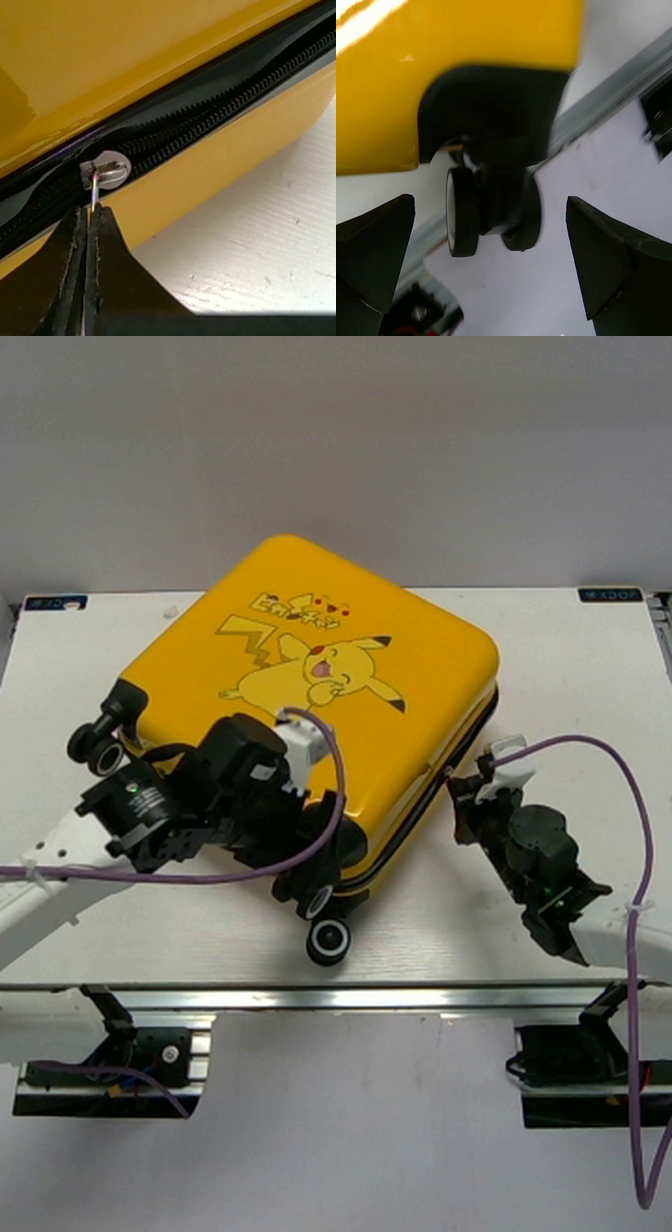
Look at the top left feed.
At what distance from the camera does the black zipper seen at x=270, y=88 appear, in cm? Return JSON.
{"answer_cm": 18.1}

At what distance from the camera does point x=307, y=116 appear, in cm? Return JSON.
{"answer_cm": 28.3}

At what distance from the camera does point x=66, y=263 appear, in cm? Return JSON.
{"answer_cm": 9.8}

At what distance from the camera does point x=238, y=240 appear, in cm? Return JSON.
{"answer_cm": 27.4}

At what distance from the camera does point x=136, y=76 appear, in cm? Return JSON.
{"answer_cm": 14.2}

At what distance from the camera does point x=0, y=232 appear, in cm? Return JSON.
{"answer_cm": 13.8}

